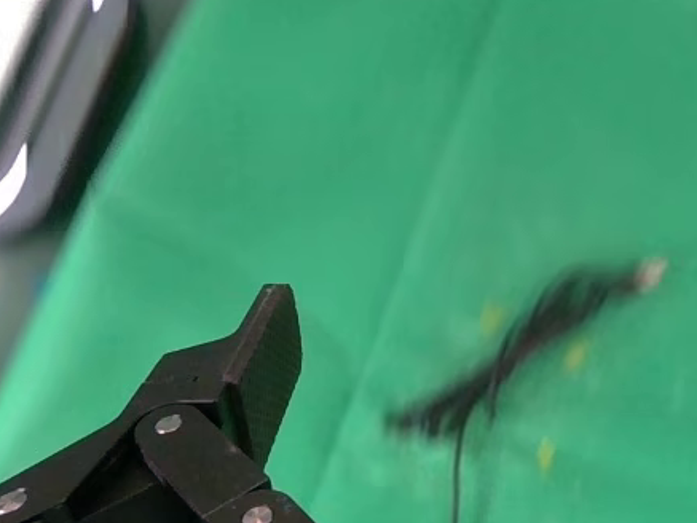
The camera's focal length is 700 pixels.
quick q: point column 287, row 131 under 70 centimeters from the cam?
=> Yes.
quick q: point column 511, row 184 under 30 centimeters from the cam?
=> No.
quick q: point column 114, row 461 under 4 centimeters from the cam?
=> No.
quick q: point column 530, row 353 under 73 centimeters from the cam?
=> Yes.
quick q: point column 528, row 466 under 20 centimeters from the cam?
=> No.
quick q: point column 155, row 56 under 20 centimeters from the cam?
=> No.
